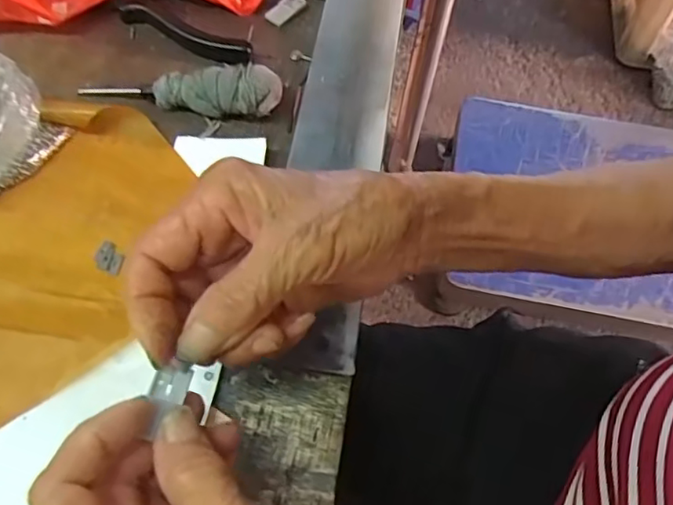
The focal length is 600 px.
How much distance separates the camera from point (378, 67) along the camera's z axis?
0.385m

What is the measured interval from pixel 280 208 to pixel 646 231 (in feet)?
0.636

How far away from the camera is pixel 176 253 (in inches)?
8.57

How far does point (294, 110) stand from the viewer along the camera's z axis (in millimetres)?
366

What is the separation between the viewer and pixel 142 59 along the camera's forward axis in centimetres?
38.5

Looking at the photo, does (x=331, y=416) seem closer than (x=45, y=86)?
Yes

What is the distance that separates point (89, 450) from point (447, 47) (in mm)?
1432

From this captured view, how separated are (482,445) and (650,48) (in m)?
1.309

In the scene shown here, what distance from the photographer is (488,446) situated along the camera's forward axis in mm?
363

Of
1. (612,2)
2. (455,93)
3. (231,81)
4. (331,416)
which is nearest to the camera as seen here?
(331,416)

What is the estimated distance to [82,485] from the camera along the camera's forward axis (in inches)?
6.91

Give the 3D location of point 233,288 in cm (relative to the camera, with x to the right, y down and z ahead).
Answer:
(-3.5, 1.2, 20.4)

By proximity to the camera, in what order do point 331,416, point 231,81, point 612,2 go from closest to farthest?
point 331,416 → point 231,81 → point 612,2

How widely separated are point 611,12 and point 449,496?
5.184ft

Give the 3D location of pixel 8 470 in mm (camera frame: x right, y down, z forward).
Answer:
(-136, 90, 249)

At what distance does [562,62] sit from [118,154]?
133.5 centimetres

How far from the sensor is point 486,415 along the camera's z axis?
368 mm

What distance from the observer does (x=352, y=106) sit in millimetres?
369

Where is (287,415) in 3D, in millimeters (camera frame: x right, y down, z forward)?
(-22, 74, 272)

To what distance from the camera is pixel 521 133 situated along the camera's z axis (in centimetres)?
108.8

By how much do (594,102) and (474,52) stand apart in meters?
0.305

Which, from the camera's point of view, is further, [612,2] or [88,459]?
[612,2]

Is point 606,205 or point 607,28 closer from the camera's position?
point 606,205
